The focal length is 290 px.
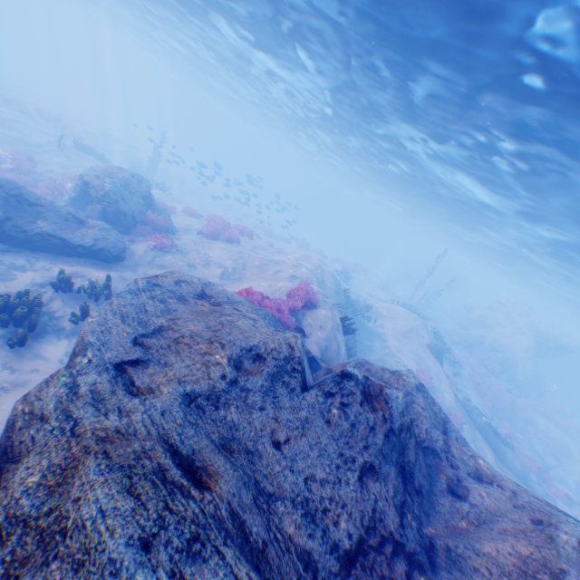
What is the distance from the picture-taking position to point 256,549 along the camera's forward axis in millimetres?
2926

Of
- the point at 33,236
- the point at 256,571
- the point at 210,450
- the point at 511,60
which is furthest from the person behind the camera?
the point at 33,236

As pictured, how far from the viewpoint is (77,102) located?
46.7m

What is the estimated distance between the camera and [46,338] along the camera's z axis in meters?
7.60

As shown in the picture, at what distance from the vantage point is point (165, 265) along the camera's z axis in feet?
41.2

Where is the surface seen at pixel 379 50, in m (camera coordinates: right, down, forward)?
(3.65, -9.79, 11.84)

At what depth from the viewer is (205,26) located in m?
21.2

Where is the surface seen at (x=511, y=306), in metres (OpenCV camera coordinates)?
(27.82, 2.10, 36.41)

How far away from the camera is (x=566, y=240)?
61.3 ft

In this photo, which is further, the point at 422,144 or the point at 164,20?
the point at 164,20

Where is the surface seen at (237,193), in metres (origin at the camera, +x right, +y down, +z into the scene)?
(-10.88, -20.16, 60.56)

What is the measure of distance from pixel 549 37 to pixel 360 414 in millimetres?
10343

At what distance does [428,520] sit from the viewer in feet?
15.9

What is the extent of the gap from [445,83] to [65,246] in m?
15.5

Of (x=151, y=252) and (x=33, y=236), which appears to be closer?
(x=33, y=236)

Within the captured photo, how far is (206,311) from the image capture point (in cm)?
628

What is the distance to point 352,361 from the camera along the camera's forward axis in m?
8.05

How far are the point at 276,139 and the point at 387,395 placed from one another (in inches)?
2296

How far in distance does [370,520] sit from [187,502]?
277 centimetres

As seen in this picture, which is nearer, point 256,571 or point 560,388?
point 256,571

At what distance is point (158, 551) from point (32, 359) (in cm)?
696

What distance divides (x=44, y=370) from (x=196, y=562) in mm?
6793

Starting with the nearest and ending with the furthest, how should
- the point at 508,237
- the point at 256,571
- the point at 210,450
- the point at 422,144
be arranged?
the point at 256,571, the point at 210,450, the point at 422,144, the point at 508,237
